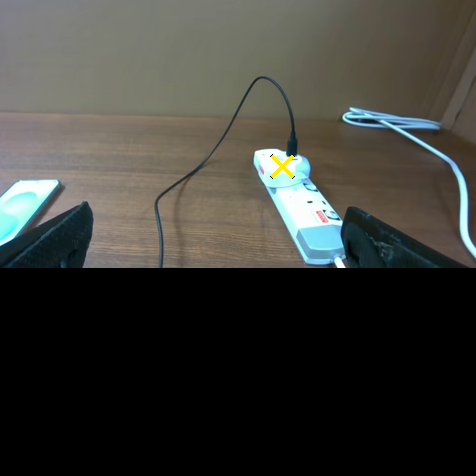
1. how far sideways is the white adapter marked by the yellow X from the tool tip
Right: 88mm.
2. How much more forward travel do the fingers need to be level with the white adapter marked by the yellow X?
Approx. 231mm.
